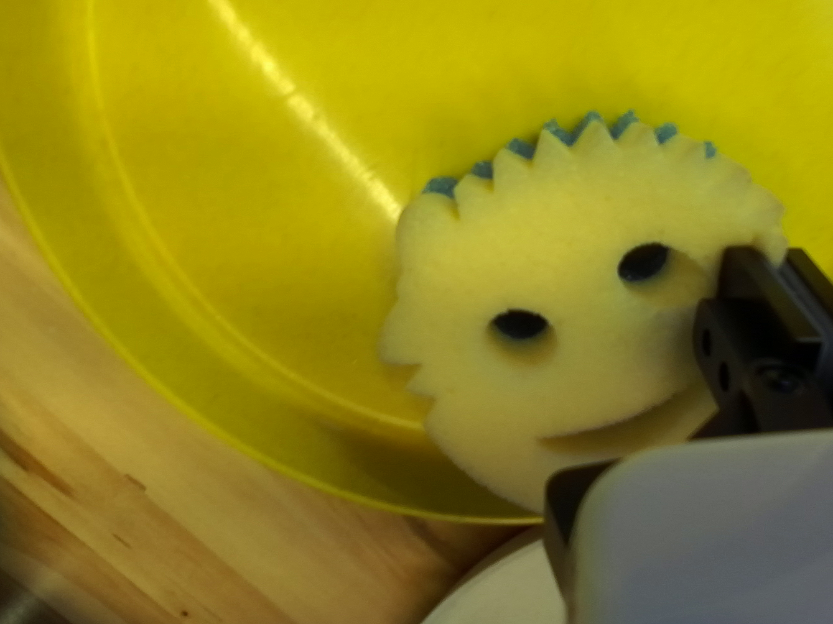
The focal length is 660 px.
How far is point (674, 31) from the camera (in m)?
0.171
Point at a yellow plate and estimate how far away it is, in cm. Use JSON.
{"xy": [274, 202], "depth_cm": 19.2}
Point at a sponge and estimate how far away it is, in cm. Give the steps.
Pixel: (573, 289)
Opposite edges: (407, 384), (779, 200)
Size in the image = √((779 − 407)² + (384 − 200)²) = 415 px
True size ≈ 9.9 cm
Distance from the camera = focal length × true size / size in the image = 660 × 9.9 / 415 = 15.7 cm
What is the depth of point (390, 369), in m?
0.206
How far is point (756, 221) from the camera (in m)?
0.147
